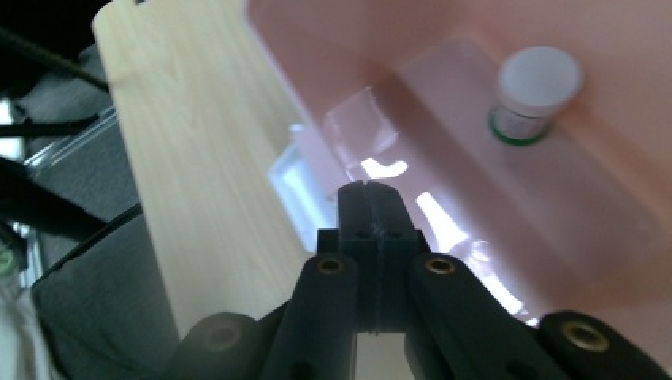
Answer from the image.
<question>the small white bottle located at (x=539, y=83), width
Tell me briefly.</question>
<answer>To grasp the small white bottle located at (x=539, y=83), the gripper must open about 4.0 centimeters.</answer>
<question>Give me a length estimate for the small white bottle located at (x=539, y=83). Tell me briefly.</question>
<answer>At full length, the small white bottle located at (x=539, y=83) measures close to 6.3 centimeters.</answer>
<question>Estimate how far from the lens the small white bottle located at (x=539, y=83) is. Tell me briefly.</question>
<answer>The small white bottle located at (x=539, y=83) sits 19.1 centimeters from the camera.</answer>
